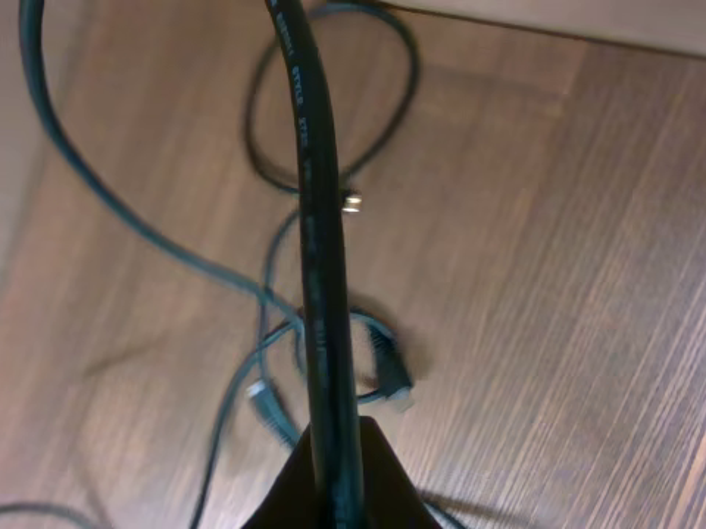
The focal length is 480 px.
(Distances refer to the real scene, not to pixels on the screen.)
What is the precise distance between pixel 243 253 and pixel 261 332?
57mm

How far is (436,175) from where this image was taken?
0.301m

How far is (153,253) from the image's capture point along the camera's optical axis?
36.0cm

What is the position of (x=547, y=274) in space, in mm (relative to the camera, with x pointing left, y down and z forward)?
(-113, 6, 278)

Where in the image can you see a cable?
[318, 221]

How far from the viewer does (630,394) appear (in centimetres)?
26.1

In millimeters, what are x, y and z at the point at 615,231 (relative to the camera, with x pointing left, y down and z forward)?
(-148, -19, 270)

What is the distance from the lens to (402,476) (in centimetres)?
6.8

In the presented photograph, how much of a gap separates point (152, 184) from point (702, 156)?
36.1 centimetres

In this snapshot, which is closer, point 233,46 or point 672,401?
point 672,401

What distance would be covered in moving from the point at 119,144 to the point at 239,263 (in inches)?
5.83

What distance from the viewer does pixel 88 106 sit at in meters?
0.390

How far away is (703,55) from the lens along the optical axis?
264 millimetres

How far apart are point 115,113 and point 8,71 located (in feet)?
0.256

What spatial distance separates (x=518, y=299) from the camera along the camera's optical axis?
28.2 centimetres

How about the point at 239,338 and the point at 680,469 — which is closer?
the point at 680,469

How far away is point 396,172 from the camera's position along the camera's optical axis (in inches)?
12.18
